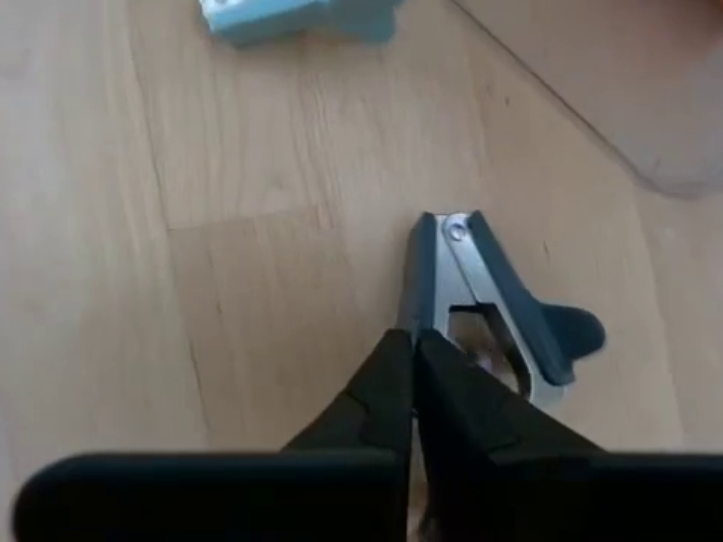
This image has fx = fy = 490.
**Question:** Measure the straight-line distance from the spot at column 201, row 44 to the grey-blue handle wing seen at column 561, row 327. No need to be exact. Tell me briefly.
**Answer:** About 5 inches.

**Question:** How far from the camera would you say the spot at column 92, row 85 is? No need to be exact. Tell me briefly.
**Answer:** 5 inches or so.

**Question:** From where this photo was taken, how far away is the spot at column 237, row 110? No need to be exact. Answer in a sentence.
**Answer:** The camera is 5 inches from the spot at column 237, row 110.

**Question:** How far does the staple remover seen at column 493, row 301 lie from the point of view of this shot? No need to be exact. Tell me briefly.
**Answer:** Looks like 5 inches.

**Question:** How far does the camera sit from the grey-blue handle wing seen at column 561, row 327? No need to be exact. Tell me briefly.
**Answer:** 5 inches, roughly.

